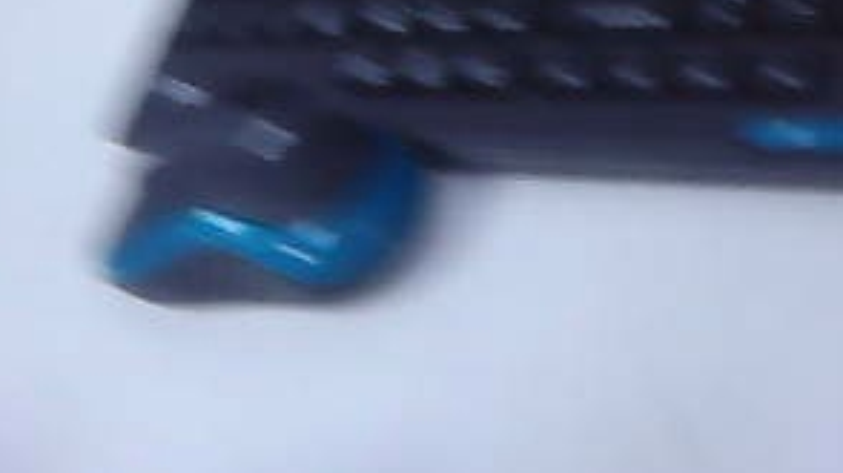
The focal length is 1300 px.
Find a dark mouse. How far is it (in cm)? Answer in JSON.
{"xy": [291, 202], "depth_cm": 32.4}
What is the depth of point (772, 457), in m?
0.256
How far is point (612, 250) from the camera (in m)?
0.318
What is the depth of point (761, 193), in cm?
31.7
